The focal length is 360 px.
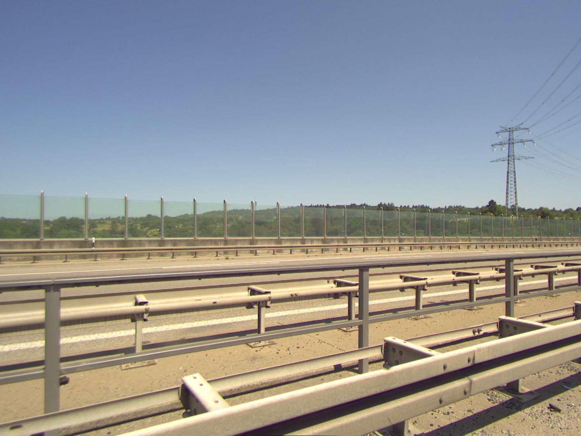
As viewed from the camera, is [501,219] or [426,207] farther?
[501,219]

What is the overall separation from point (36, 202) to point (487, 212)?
40074 millimetres

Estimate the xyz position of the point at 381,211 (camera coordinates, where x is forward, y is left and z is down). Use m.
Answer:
(30.83, -7.89, -0.54)

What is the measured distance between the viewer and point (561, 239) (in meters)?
43.8

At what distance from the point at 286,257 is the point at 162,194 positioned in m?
8.50

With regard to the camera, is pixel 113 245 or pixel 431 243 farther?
pixel 431 243

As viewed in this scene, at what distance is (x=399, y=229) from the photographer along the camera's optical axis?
105 ft

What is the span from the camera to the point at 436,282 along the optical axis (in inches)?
247

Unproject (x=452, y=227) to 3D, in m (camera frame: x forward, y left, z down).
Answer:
(35.82, -16.49, 0.93)

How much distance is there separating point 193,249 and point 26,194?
9.02m

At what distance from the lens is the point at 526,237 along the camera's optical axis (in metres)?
41.8

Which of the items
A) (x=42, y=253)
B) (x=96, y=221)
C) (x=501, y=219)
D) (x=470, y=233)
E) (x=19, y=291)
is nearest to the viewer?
(x=19, y=291)

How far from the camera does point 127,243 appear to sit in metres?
21.1

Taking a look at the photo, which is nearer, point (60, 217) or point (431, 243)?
point (60, 217)

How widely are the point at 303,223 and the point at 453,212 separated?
17.7m

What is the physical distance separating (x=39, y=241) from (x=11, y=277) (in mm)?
8342

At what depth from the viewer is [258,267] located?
1459 cm

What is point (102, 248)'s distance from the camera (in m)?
19.5

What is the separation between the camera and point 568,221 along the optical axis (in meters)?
47.2

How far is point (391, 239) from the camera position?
102ft

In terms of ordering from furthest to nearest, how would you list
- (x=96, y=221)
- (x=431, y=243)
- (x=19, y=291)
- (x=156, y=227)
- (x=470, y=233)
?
(x=470, y=233)
(x=431, y=243)
(x=156, y=227)
(x=96, y=221)
(x=19, y=291)

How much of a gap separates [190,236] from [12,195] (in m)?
9.18

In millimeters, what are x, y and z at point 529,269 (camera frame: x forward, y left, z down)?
(6942, -4745, 981)
